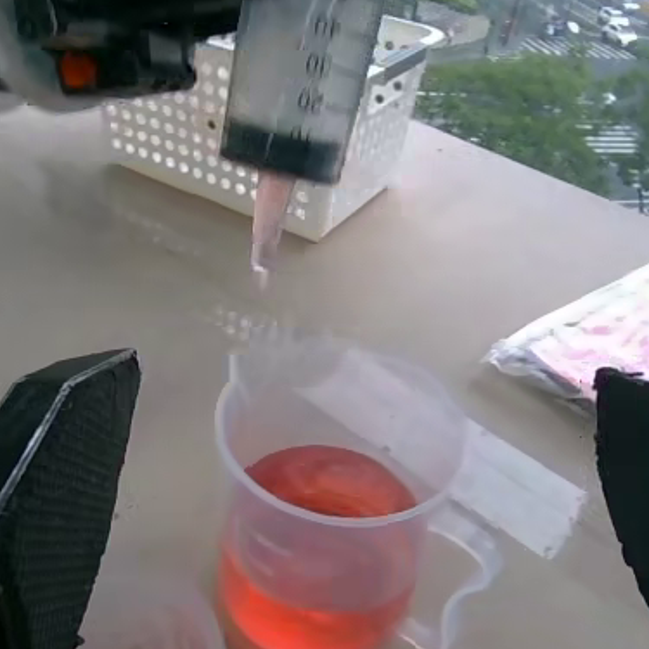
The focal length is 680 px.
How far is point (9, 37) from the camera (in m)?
0.20
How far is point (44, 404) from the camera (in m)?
0.07
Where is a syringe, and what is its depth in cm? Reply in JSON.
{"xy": [307, 35], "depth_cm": 19.2}
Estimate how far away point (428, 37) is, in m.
0.53
